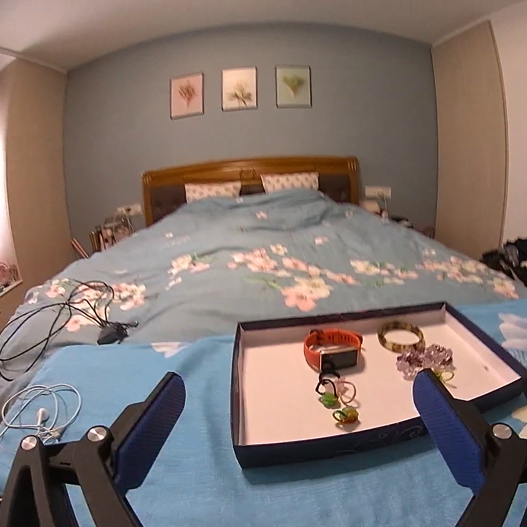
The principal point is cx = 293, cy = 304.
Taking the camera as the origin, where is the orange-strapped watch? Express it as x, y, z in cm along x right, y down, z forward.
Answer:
(2.7, 6.9, 29.3)
